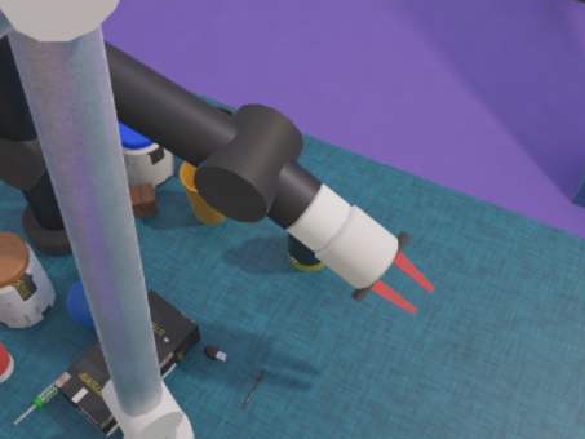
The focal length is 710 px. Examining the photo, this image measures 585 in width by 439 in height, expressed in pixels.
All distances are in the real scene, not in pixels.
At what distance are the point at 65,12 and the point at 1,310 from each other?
0.657m

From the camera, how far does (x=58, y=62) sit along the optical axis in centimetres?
34.8

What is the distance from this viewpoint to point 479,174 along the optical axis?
2.232m

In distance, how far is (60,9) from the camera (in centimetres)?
31.5

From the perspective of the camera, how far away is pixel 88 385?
33.03 inches

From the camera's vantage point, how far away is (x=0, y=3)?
29.5 cm

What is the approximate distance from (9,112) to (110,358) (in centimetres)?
34.1

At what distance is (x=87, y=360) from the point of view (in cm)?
85.7

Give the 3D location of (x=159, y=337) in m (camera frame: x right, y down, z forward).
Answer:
(-0.166, 0.148, 0.876)

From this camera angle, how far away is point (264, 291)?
96.3 cm

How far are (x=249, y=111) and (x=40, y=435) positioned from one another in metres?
0.475

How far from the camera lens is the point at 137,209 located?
3.330 ft

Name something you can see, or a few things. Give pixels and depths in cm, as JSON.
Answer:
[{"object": "jar", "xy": [9, 279], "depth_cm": 83.9}, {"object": "cube", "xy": [143, 200], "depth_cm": 100.8}]

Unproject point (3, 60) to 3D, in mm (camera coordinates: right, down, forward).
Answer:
(-304, -167, 736)

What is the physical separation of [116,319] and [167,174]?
1.741 feet
